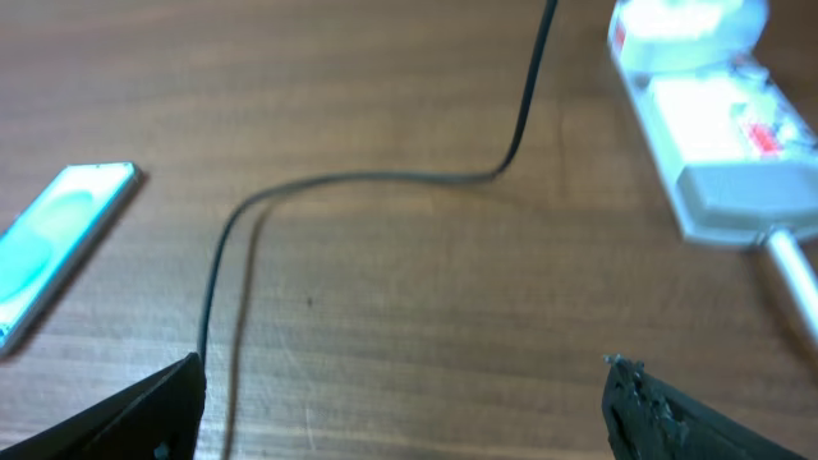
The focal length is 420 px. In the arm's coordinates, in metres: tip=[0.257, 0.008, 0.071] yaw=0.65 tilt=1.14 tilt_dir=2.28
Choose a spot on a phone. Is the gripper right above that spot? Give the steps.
Phone: at (46, 242)
Going straight down, the gripper lands at: (434, 458)
Error right in the picture ~ -0.242 m
Error up in the picture ~ 0.126 m
Picture right, in the arm's axes = (cos(yaw), sin(yaw)) = (cos(0.65), sin(0.65)) = (0.796, 0.605)
Picture up, in the arm's axes = (-sin(yaw), cos(yaw)) = (-0.605, 0.796)
Move = error right * picture right + error up * picture up = -0.242 * (0.796, 0.605) + 0.126 * (-0.605, 0.796) = (-0.269, -0.046) m
Goal = tip + move = (0.257, 0.008) + (-0.269, -0.046) = (-0.012, -0.038) m
Length of the move = sqrt((-0.269)**2 + (-0.046)**2) = 0.273 m
Lined up (within 0.02 m)? 0.273 >= 0.02, so no
